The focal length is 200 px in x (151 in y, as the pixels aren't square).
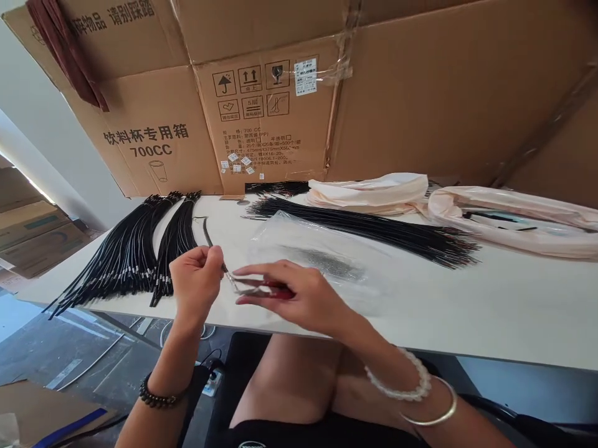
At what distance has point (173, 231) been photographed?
0.49 m

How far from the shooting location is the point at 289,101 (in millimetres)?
549

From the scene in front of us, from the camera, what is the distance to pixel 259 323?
1.008 feet

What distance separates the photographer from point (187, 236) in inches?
18.89

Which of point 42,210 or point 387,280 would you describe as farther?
point 42,210

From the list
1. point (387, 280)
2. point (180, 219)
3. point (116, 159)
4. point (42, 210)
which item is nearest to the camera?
point (387, 280)

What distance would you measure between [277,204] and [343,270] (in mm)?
339

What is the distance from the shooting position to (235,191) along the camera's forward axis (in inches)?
29.56

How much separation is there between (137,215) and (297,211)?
1.704 ft

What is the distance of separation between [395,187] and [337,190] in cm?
13.6

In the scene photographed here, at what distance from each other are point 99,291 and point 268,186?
69.2cm

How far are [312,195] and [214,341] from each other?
99.2 cm

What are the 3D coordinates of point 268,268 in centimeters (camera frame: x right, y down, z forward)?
(-2.9, 5.7, 18.9)

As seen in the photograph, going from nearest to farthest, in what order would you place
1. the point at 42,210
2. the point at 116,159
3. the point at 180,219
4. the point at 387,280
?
the point at 387,280 → the point at 180,219 → the point at 116,159 → the point at 42,210

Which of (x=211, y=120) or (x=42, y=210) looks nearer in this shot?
(x=211, y=120)

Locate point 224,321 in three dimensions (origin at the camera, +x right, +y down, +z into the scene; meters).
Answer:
(-0.119, 0.214, 0.304)

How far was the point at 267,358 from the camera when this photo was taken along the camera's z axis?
0.40 metres

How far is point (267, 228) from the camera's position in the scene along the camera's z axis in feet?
1.34

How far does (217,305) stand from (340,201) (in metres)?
0.47

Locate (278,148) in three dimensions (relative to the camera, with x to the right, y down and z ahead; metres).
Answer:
(-0.066, -0.320, 0.641)

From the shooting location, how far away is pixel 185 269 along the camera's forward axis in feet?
0.63

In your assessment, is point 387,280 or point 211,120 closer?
point 387,280

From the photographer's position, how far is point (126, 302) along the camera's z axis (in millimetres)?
311
